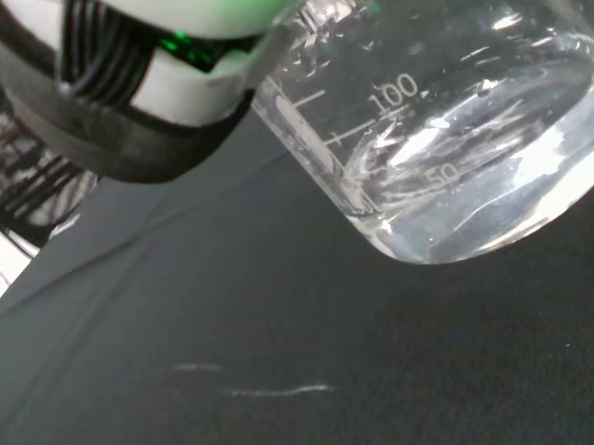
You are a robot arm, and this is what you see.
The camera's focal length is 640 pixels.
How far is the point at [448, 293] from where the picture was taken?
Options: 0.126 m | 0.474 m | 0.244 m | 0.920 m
0.244 m

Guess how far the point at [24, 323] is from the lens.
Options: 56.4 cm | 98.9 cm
56.4 cm

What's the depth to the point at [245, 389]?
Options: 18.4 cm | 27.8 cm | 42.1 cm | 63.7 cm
27.8 cm

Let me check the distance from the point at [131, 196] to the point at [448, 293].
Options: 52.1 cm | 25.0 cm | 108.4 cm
52.1 cm

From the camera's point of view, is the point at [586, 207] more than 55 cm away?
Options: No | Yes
No

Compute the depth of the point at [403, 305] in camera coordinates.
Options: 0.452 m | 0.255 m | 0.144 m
0.255 m

